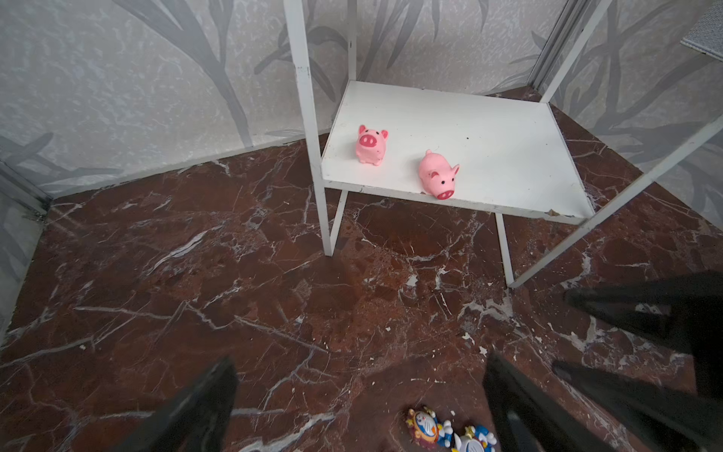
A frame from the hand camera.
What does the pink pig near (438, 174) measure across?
4.0 centimeters
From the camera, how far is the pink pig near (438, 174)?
24.8 centimeters
